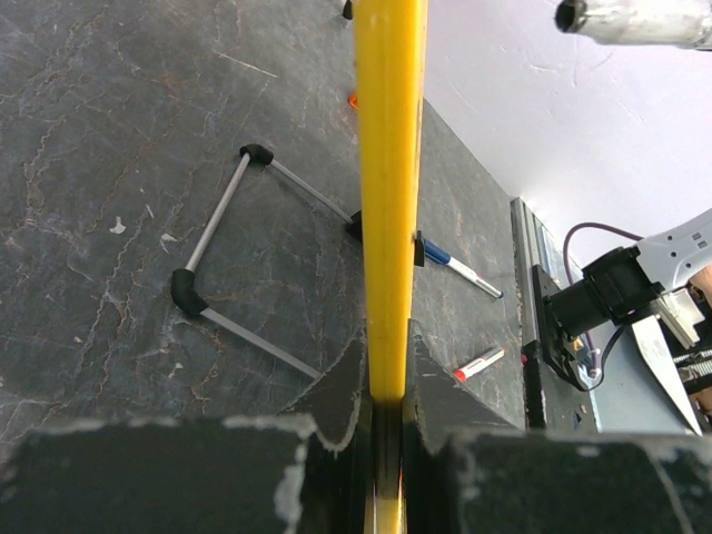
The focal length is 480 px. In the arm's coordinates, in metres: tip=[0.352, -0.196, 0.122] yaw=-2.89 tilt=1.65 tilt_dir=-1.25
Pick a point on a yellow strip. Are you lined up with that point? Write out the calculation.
Yellow strip: at (389, 21)
Spot straight below the gripper: (389, 328)
Offset right in the picture ≈ -0.069 m
Offset up in the picture ≈ -0.043 m, ignoring height (the point only appears above the landing spot because of the viewpoint)
Picture right, in the arm's axes = (cos(yaw), sin(yaw)) = (cos(-2.89), sin(-2.89)) = (-0.969, -0.249)
Picture up, in the arm's axes = (-sin(yaw), cos(yaw)) = (0.249, -0.969)
Move = offset right · picture right + offset up · picture up = -0.069 · (-0.969, -0.249) + (-0.043) · (0.249, -0.969) = (0.056, 0.059) m
Target = tip + move = (0.352, -0.196) + (0.056, 0.059) = (0.408, -0.137) m
Length of the move = √(0.056² + 0.059²) = 0.081 m
Lined up (within 0.02 m)? 0.081 ≥ 0.02, so no
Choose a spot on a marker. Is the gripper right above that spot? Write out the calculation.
Marker: at (438, 256)
Spot straight below the gripper: (389, 328)
Offset right in the picture ≈ 0.175 m
Offset up in the picture ≈ 0.254 m
Picture right, in the arm's axes = (cos(yaw), sin(yaw)) = (cos(-2.89), sin(-2.89)) = (-0.969, -0.249)
Picture up, in the arm's axes = (-sin(yaw), cos(yaw)) = (0.249, -0.969)
Move = offset right · picture right + offset up · picture up = 0.175 · (-0.969, -0.249) + 0.254 · (0.249, -0.969) = (-0.106, -0.290) m
Target = tip + move = (0.352, -0.196) + (-0.106, -0.290) = (0.246, -0.486) m
Length of the move = √((-0.106)² + (-0.290)²) = 0.309 m
Lined up (within 0.02 m)? 0.309 ≥ 0.02, so no
